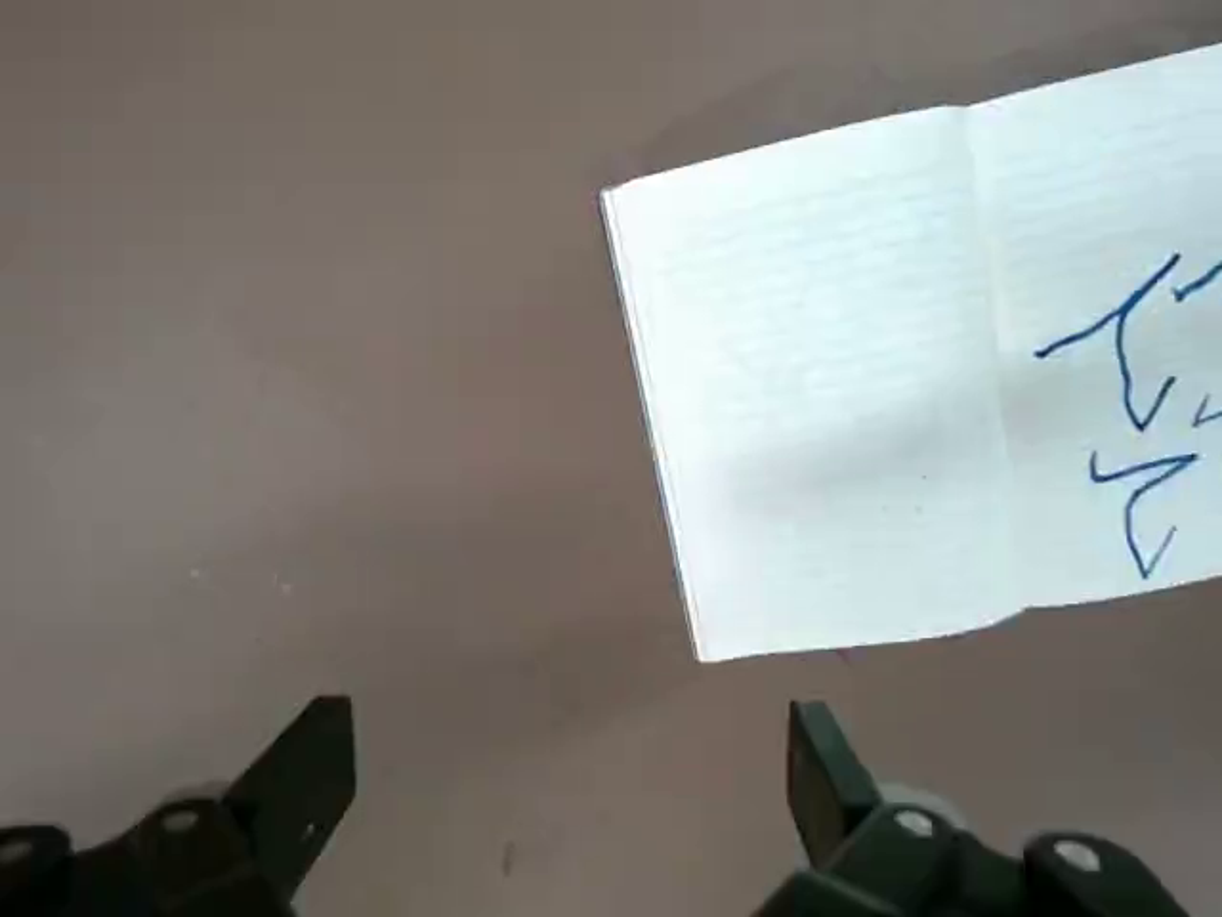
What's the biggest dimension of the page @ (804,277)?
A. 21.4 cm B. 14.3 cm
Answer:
A
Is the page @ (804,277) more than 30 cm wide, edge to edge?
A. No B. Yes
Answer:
A
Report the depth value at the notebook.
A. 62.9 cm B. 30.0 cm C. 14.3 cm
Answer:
B
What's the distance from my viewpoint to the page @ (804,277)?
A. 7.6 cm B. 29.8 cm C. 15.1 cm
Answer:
B
